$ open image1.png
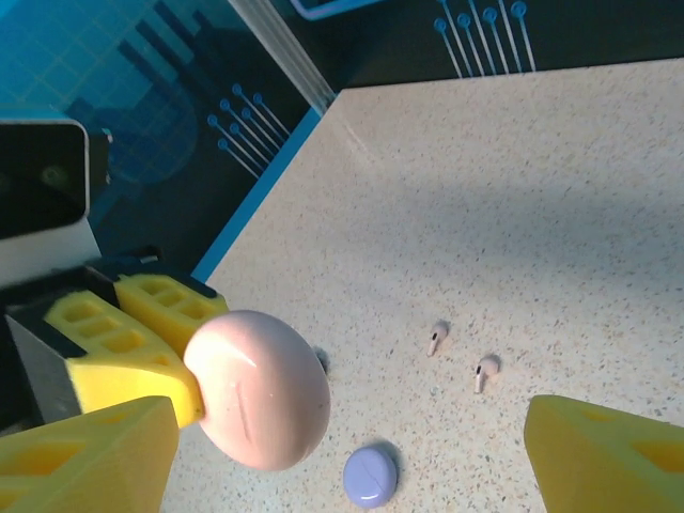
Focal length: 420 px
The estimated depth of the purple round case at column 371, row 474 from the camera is 14.0 in.
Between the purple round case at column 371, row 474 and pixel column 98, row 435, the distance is 13.0 in.
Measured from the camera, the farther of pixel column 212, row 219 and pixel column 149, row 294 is pixel column 212, row 219.
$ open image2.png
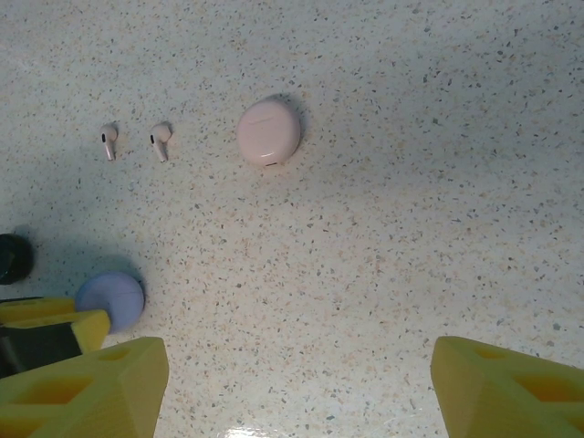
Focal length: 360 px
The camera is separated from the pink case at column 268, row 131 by 10.1 in.
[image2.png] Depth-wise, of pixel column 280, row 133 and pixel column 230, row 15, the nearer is pixel column 280, row 133.
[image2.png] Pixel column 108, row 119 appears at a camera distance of 13.2 in.
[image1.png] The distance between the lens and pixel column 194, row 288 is 6.6 in.
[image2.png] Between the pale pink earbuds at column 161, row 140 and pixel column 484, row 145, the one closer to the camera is pixel column 484, row 145.
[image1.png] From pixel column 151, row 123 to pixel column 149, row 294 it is 23.9 in.
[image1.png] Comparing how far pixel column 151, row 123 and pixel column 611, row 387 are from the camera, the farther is pixel column 151, row 123.
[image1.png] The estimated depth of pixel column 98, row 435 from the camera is 2.8 in.
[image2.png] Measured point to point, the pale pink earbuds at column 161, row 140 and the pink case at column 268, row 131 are 4.2 in apart.
